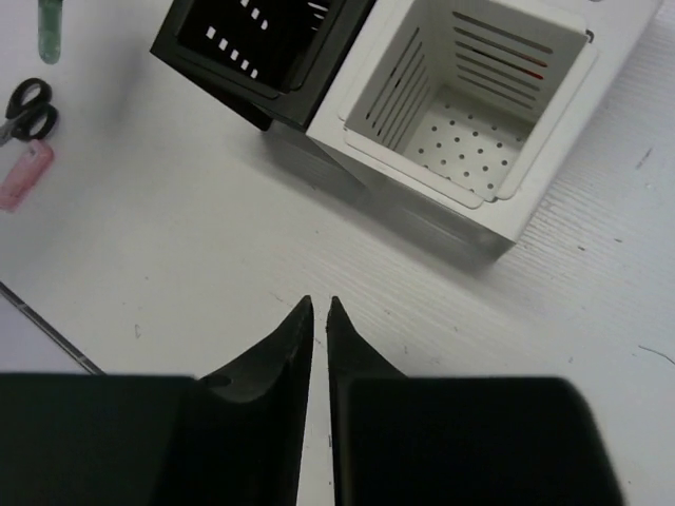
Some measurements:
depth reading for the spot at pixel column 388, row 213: 31.2 cm
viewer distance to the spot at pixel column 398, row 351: 30.5 cm
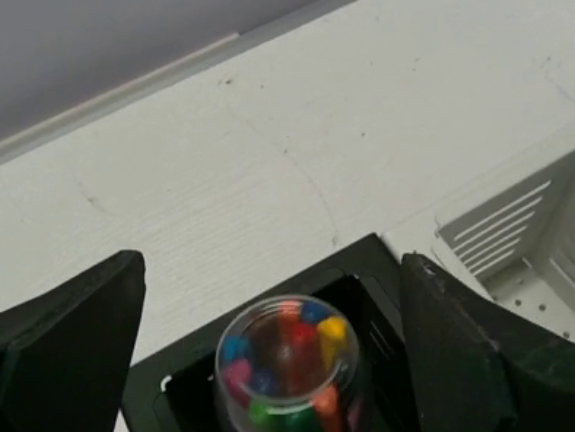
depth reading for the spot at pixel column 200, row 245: 36.3 cm
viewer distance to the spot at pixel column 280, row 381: 16.7 cm
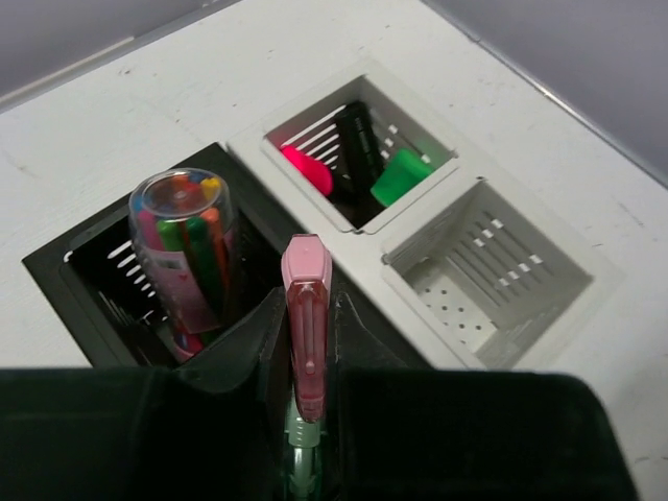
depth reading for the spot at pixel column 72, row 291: 17.7 cm
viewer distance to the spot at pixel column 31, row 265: 18.0 cm
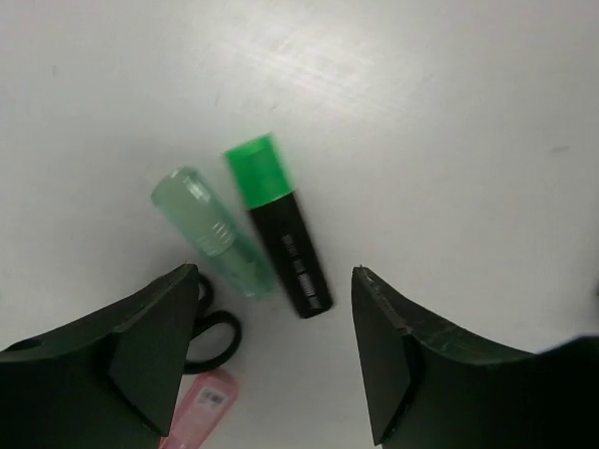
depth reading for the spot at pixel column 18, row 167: 20.7 cm
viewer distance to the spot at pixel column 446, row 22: 21.3 cm
